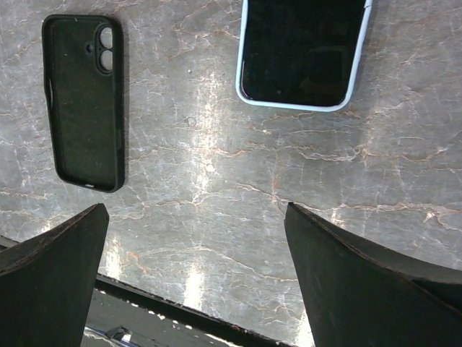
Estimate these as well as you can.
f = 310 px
Distance from the claw tips to the phone case @ 82,84 is estimated at 18.9 centimeters.
